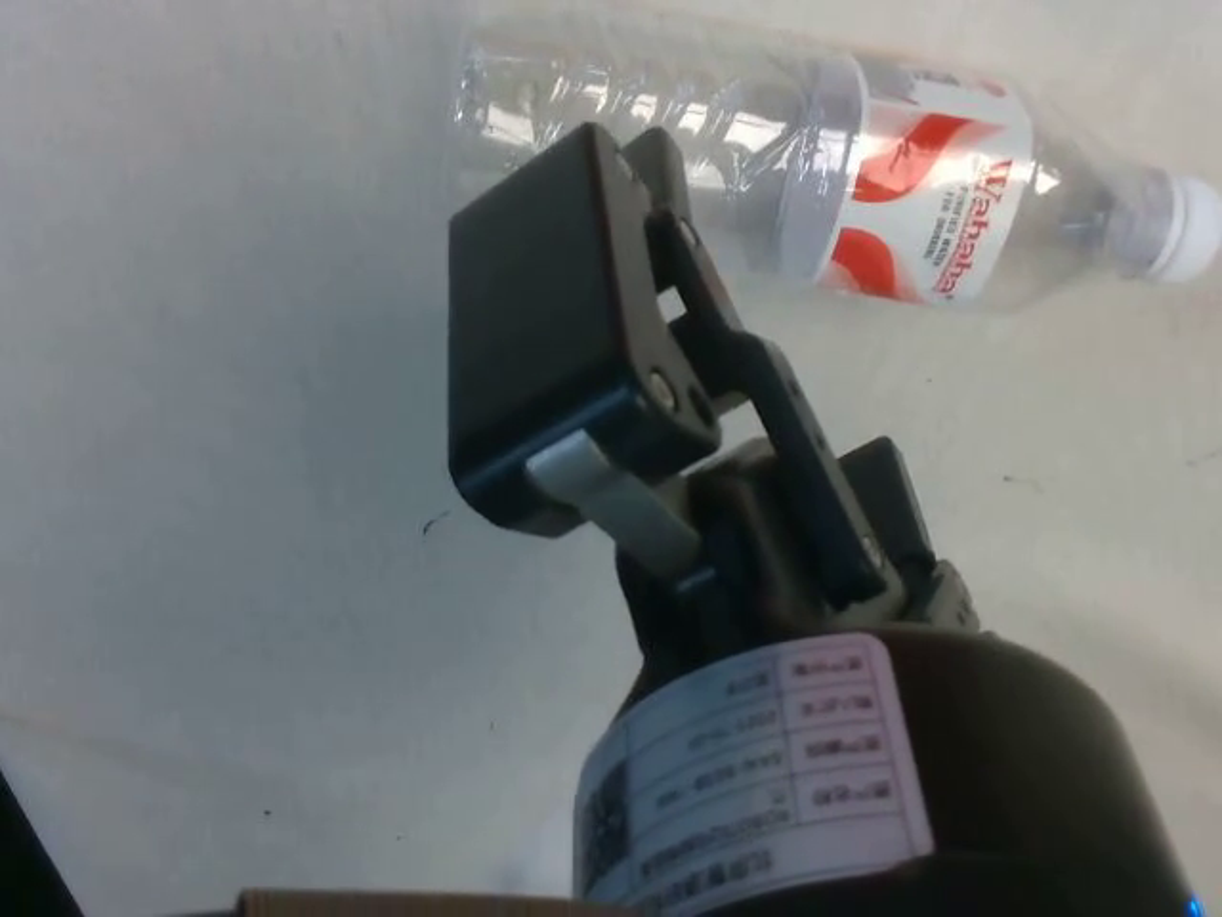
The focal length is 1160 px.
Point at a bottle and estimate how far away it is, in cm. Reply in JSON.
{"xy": [850, 172], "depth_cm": 31.2}
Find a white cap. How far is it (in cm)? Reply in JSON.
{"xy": [1194, 234], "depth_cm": 34.2}
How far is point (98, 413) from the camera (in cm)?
42.9
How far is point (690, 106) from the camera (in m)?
0.335
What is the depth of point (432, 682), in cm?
52.3
